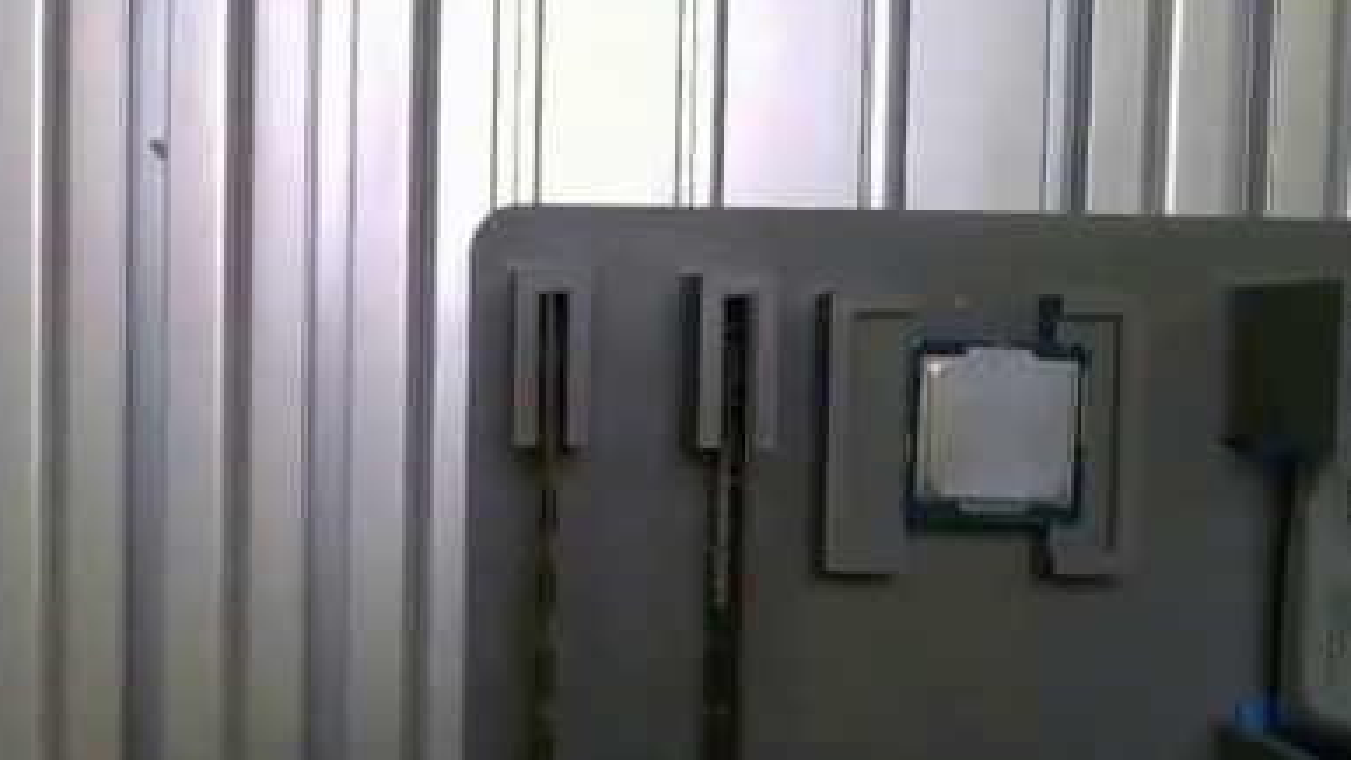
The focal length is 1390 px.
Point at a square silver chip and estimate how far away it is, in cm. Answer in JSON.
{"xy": [995, 408], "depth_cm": 27.6}
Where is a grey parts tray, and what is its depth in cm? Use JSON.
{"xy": [1006, 695], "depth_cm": 29.1}
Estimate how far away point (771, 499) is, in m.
0.29
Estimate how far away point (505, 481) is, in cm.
29.0
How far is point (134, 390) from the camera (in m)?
0.30
